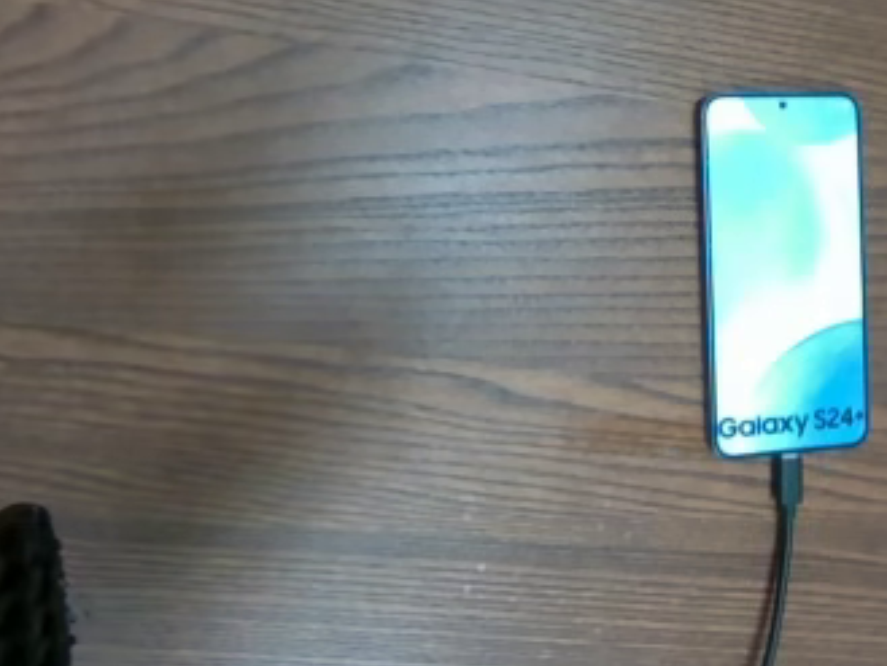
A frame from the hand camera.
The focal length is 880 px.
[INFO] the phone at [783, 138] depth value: 38.2 centimeters
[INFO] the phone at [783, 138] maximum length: 15.6 centimeters
